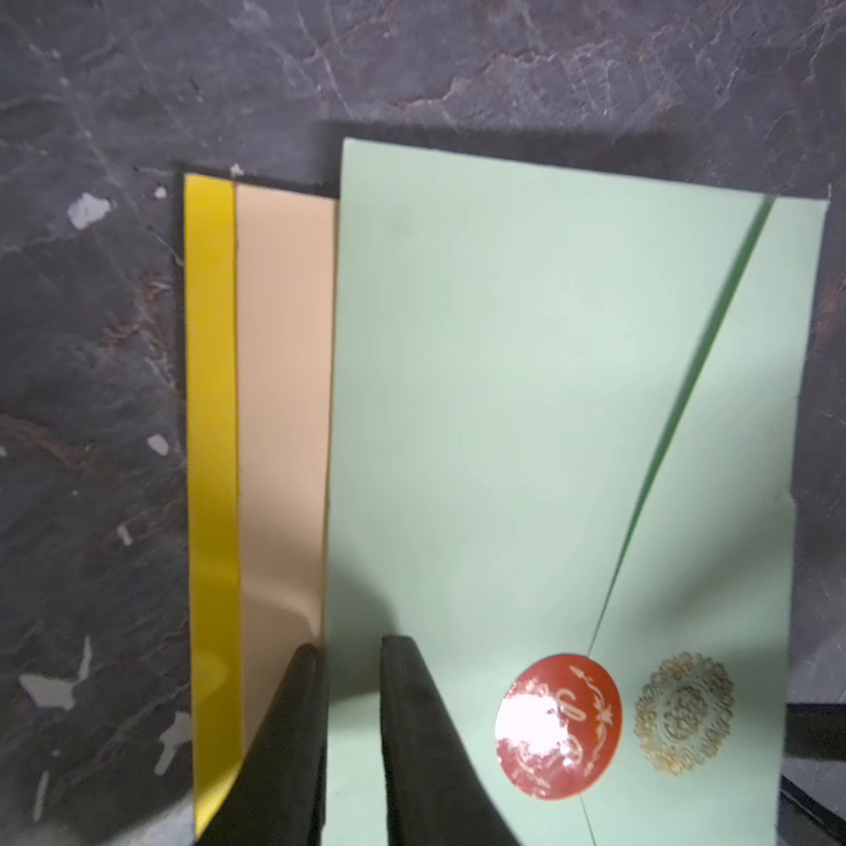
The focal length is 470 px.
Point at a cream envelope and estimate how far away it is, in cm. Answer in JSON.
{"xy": [284, 402], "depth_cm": 8.9}
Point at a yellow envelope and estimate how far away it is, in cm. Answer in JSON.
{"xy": [212, 438], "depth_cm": 8.5}
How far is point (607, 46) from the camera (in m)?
0.117
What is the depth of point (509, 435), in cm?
10.0
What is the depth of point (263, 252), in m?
0.086
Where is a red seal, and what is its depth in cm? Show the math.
Pixel: (555, 725)
Edge pixels: (525, 793), (591, 661)
Size in the image = √((591 − 525)² + (793 − 661)²) = 148 px
Actual size ≈ 3.1 cm
Depth = focal length × actual size ÷ size in the image = 470 × 3.1 ÷ 148 = 9.8 cm
